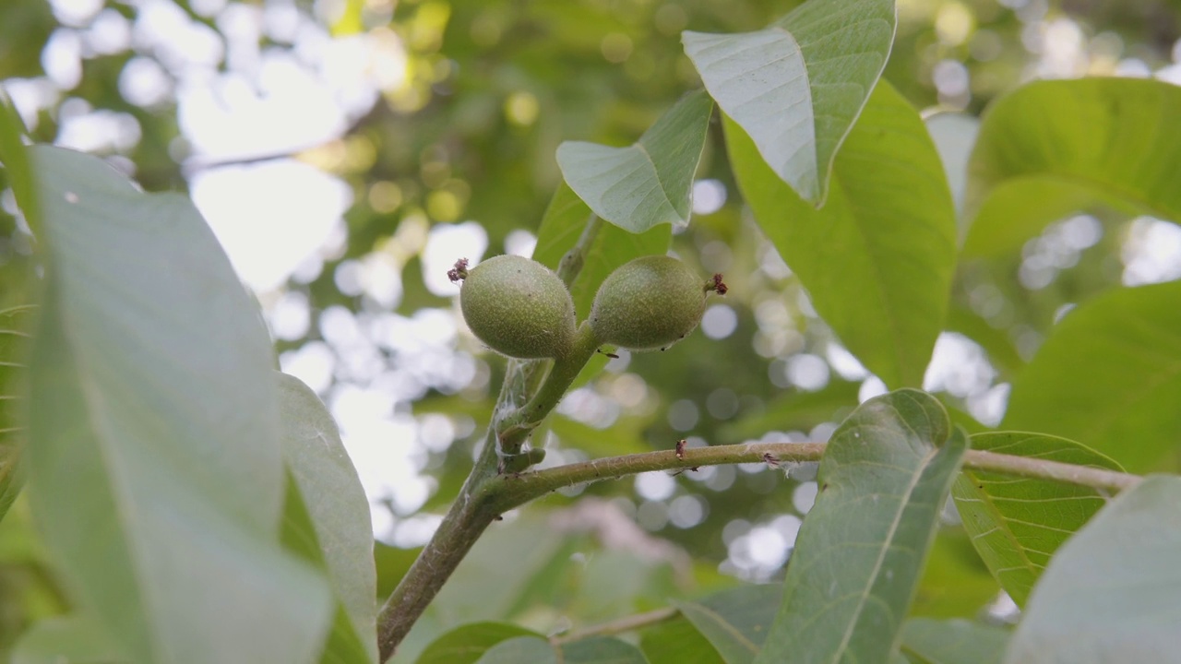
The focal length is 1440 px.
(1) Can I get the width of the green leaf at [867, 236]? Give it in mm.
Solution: 49 mm
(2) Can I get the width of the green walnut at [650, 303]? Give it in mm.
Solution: 19 mm
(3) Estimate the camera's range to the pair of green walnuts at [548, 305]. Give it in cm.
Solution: 29.3 cm
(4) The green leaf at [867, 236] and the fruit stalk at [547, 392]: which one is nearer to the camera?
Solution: the fruit stalk
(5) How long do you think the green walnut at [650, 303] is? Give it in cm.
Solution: 2.8 cm
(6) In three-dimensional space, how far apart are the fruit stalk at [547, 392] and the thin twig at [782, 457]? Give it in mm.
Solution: 51 mm
